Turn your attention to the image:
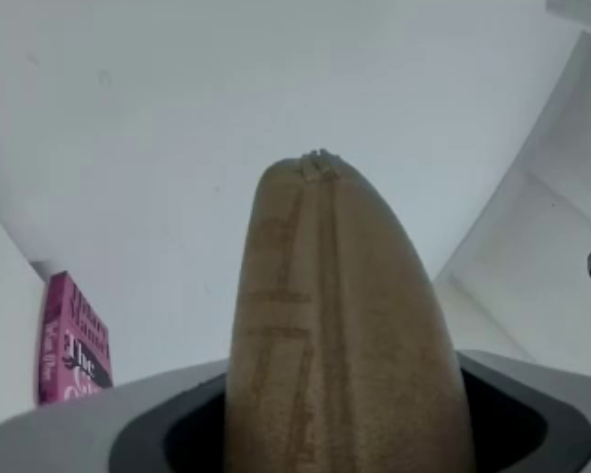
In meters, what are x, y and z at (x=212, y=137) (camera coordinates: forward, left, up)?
(0.420, 0.132, 0.151)

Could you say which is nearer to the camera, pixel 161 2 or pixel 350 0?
pixel 161 2

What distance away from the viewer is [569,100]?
974 mm

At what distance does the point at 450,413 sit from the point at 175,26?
0.424 m

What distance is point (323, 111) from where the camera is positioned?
0.481 meters

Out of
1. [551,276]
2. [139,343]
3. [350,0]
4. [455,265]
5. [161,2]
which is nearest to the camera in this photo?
[161,2]

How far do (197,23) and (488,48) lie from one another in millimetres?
709

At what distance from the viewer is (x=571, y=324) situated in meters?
1.292

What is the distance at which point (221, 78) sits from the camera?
363 millimetres

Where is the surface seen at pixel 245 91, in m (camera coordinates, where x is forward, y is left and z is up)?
(0.392, 0.081, 0.215)

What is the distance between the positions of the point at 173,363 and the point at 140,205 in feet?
1.915

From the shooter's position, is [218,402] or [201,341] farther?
[201,341]

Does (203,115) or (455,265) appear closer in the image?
(203,115)

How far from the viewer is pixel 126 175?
1.275 feet

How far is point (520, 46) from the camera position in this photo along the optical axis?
1.845 feet

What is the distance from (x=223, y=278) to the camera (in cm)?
66.8

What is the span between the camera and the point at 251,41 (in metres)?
0.342

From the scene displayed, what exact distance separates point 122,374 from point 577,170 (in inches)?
89.04

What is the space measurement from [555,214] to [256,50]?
1.902 m

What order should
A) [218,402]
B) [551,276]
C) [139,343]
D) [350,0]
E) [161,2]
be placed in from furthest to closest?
[551,276] > [139,343] > [350,0] > [161,2] > [218,402]

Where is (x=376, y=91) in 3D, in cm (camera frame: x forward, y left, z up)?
(49.8, -15.3, 29.5)

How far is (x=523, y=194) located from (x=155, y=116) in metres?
1.965

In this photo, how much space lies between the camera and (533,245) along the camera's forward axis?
56.64 inches
